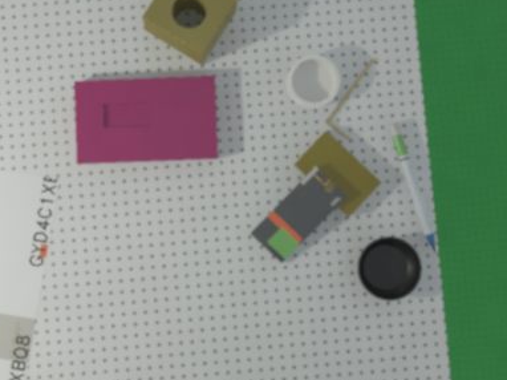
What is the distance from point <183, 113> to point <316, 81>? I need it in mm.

Approx. 140 millimetres

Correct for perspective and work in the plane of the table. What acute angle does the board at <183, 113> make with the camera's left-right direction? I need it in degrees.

Approx. 2 deg

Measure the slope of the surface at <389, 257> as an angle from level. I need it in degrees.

Approx. 0 deg

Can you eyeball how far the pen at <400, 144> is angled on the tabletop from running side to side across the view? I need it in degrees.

Approx. 72 deg

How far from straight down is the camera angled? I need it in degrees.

Approx. 5 deg

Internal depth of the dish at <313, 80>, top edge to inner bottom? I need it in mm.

Approx. 14 millimetres

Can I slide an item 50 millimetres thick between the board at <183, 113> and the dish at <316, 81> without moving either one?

Yes

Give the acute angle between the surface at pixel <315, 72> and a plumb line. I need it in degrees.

Approx. 89 deg

